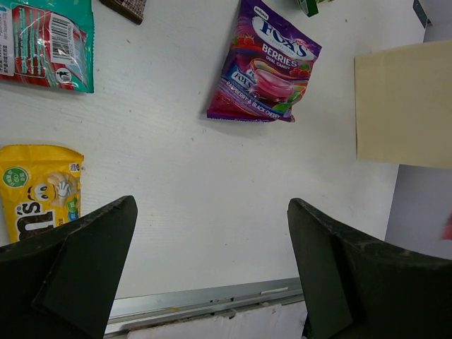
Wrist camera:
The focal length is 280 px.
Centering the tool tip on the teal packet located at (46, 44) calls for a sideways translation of 13.0 centimetres to the left.
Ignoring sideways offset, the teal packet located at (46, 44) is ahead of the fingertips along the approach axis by 12.7 centimetres.
